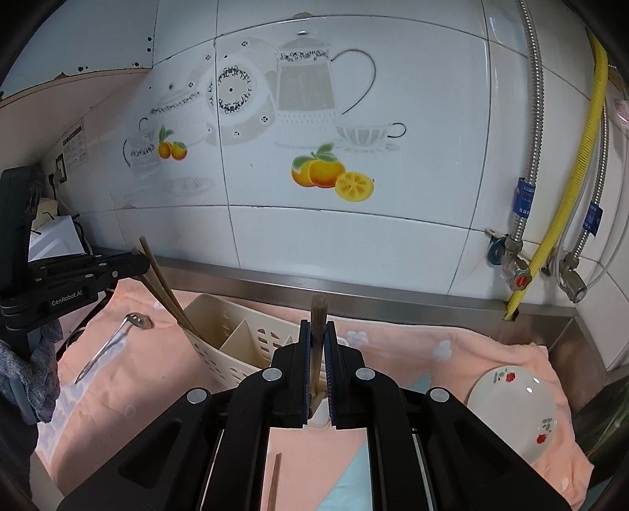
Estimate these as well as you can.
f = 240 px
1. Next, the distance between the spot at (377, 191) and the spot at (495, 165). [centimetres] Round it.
Roughly 15 cm in a straight line.
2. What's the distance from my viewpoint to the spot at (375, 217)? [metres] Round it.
Close to 0.29 m.
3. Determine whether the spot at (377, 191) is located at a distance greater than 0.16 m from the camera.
Yep
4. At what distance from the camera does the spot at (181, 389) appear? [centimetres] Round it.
That's 31 cm.
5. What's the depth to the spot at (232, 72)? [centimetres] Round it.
21 cm, roughly.
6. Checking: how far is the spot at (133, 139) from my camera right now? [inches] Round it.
About 11 in.
